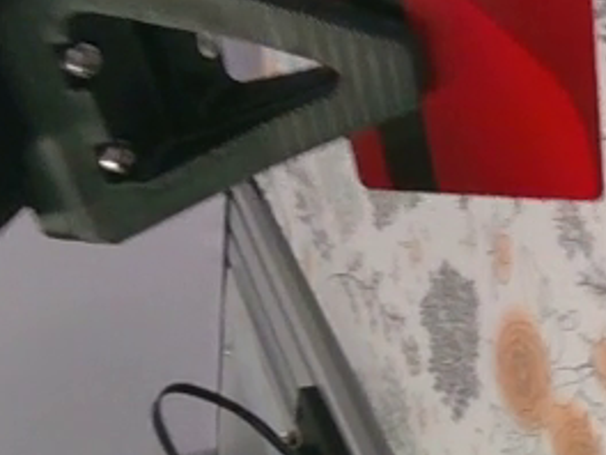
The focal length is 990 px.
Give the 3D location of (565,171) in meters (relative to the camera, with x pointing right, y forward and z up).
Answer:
(0.050, 0.184, 0.011)

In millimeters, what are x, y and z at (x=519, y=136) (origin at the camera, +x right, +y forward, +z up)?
(42, 187, 18)

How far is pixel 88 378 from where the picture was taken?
0.802 metres

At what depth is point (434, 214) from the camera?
0.392m

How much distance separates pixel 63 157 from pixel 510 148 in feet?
0.291

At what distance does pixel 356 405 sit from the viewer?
52.5 centimetres

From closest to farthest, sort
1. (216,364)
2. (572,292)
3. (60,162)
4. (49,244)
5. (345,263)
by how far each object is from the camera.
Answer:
(60,162), (572,292), (345,263), (49,244), (216,364)

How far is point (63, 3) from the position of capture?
192 millimetres

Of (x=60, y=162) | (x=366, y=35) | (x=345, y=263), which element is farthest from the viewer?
(x=345, y=263)

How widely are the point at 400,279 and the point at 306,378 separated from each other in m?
0.174

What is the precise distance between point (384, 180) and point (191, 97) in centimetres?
4.5

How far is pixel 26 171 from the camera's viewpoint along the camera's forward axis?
0.218m

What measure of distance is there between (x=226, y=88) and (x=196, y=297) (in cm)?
57.6

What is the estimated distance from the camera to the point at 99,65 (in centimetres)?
20.3

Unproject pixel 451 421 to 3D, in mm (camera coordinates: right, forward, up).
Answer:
(60, 395, -79)

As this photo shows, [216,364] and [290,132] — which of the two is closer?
[290,132]

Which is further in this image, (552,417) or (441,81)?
(552,417)

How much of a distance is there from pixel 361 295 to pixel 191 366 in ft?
1.187

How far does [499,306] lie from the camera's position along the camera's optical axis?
34.3 cm

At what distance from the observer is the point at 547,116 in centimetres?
18.2

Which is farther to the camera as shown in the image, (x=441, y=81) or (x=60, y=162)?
(x=60, y=162)

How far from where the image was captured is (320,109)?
0.647ft

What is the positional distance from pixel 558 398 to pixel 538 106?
0.151 metres
